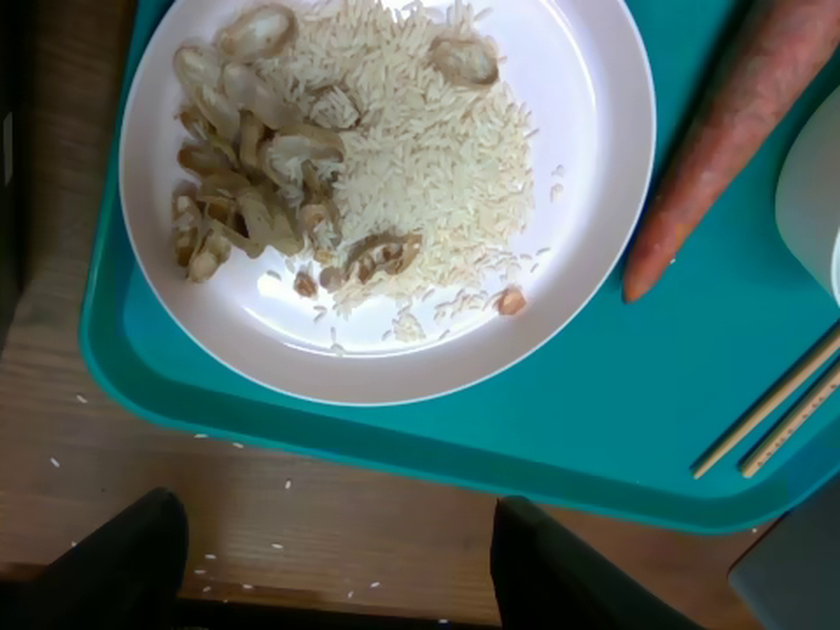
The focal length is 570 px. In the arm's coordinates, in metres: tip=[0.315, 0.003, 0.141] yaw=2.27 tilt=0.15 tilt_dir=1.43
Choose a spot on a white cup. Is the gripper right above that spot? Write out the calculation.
White cup: pixel (839, 181)
Going straight down, the gripper lands at: (305, 221)
Offset right in the image ≈ 0.179 m
Offset up in the image ≈ 0.018 m
Image right, in the arm's axes = (cos(yaw), sin(yaw)) = (cos(2.27), sin(2.27)) = (-0.644, 0.765)
Image up, in the arm's axes = (-sin(yaw), cos(yaw)) = (-0.765, -0.644)
Move = offset right × image right + offset up × image up = 0.179 × (-0.644, 0.765) + 0.018 × (-0.765, -0.644) = (-0.129, 0.125) m
Goal = tip + move = (0.315, 0.003) + (-0.129, 0.125) = (0.186, 0.128) m
Length of the move = √((-0.129)² + 0.125²) = 0.180 m
Lined up (within 0.02 m)? 0.180 ≥ 0.02, so no
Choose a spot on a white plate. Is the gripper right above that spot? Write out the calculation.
White plate: pixel (574, 70)
Going straight down, the gripper lands at: (305, 221)
Offset right in the image ≈ 0.094 m
Offset up in the image ≈ 0.048 m
Image right, in the arm's axes = (cos(yaw), sin(yaw)) = (cos(2.27), sin(2.27)) = (-0.644, 0.765)
Image up, in the arm's axes = (-sin(yaw), cos(yaw)) = (-0.765, -0.644)
Move = offset right × image right + offset up × image up = 0.094 × (-0.644, 0.765) + 0.048 × (-0.765, -0.644) = (-0.097, 0.041) m
Goal = tip + move = (0.315, 0.003) + (-0.097, 0.041) = (0.218, 0.044) m
Length of the move = √((-0.097)² + 0.041²) = 0.105 m
Lined up (within 0.02 m)? 0.105 ≥ 0.02, so no
